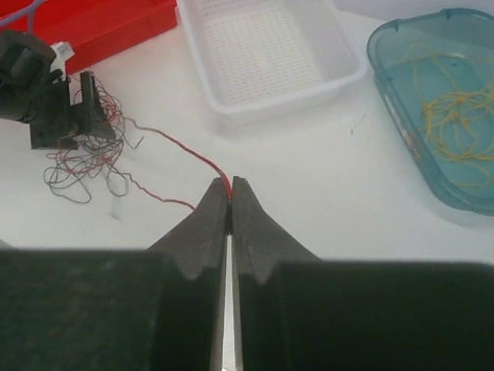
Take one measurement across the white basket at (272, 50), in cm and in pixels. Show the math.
True span ≈ 26.9 cm
Edges: (193, 58), (336, 12)
Span in pixels = sqrt((336 - 193)^2 + (58 - 12)^2) = 150 px
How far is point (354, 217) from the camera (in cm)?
63.5
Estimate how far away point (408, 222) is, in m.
0.62
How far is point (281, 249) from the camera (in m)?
0.08
